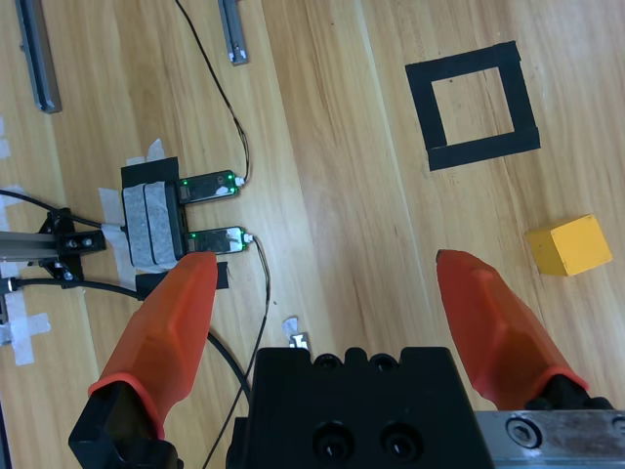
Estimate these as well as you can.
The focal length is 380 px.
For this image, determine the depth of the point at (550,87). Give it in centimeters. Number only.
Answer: 34.7
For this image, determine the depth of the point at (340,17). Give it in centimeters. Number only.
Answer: 35.9
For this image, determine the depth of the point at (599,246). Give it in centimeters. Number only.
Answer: 30.4
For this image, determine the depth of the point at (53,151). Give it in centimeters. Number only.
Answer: 36.9
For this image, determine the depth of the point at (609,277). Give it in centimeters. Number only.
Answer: 34.0
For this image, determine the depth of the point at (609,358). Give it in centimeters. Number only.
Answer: 33.8
